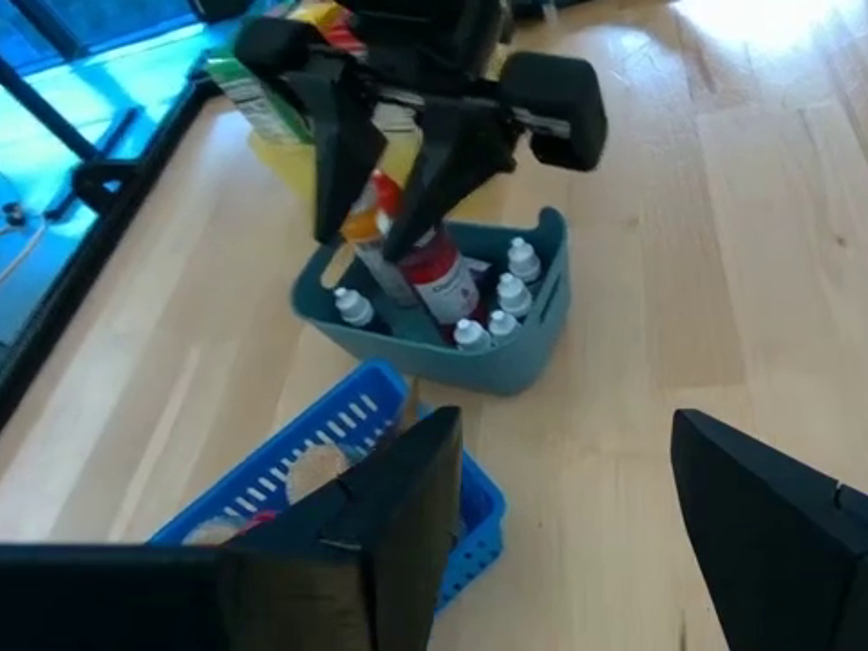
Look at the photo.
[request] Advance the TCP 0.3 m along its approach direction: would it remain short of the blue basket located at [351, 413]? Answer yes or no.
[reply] no
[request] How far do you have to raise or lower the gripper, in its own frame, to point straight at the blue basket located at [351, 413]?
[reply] down by 0.086 m
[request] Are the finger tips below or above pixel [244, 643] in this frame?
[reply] above
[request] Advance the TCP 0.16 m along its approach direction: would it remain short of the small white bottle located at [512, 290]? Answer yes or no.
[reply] yes
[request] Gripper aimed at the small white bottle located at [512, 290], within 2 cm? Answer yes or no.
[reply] no
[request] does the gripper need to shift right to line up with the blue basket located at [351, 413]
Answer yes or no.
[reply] no
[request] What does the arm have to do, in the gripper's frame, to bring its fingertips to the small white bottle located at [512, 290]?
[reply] left by 0.011 m, then down by 0.033 m, then forward by 0.214 m
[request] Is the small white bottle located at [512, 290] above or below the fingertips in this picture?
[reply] above
